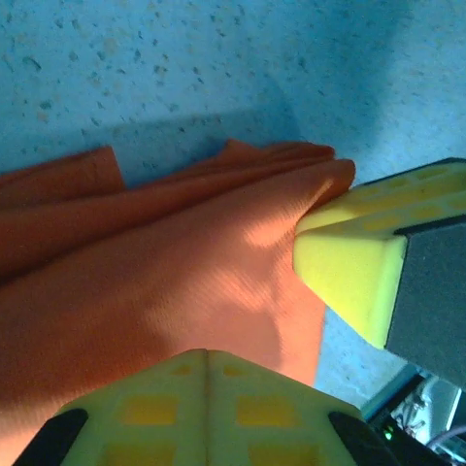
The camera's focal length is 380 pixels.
Compute the distance along the gripper's forward axis from the finger tips to the cloth at pixel [133, 291]. Answer: about 1.5 cm
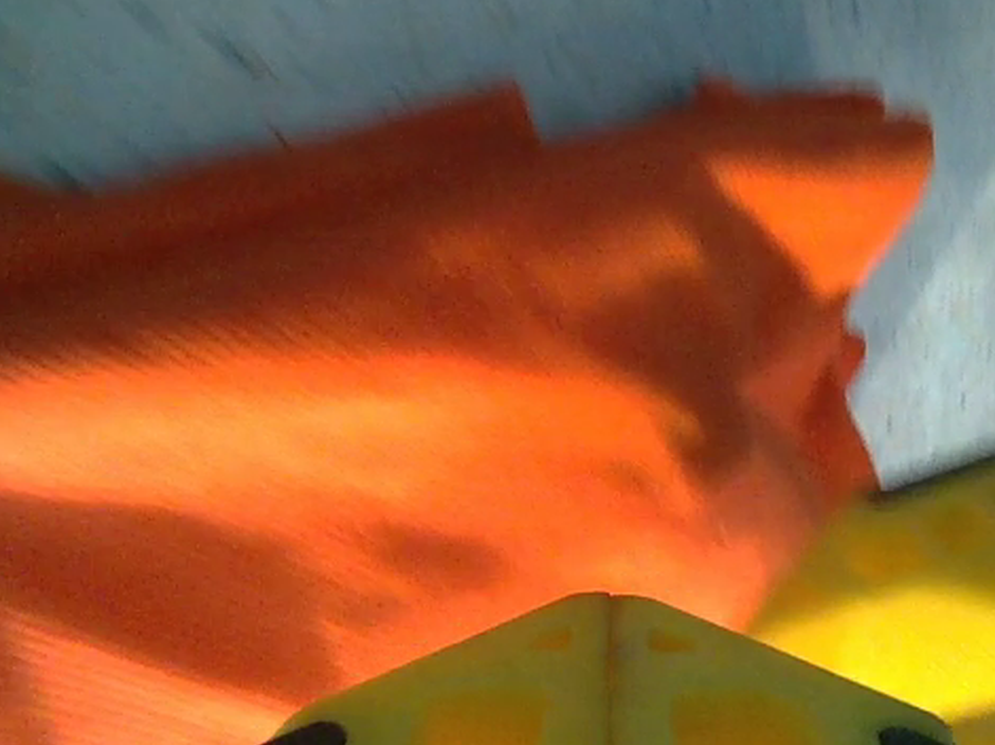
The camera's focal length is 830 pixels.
Compute the distance along the gripper's forward axis from the finger tips to the cloth at pixel [344, 422]. Answer: about 3.2 cm
